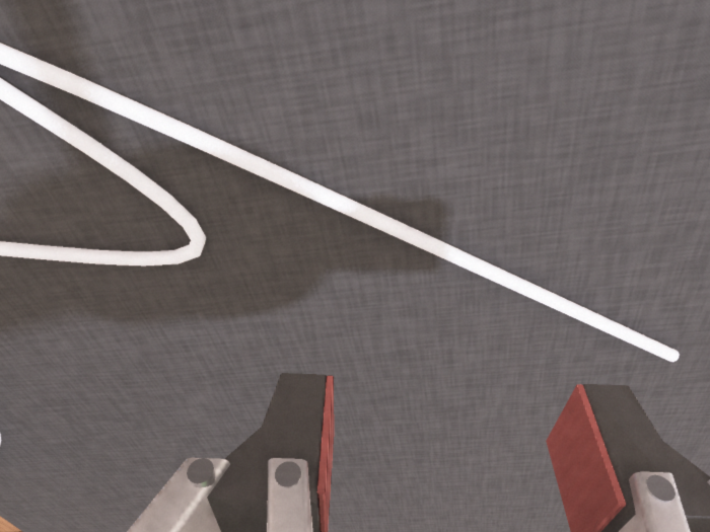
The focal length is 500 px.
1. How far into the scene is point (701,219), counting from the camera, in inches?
6.7 in.
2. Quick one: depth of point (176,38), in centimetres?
13.6 cm.
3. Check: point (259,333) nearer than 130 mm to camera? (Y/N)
N.
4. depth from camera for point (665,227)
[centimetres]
17.3 cm.
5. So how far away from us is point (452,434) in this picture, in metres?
0.264 m.
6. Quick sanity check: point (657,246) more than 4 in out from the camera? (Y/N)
Y.
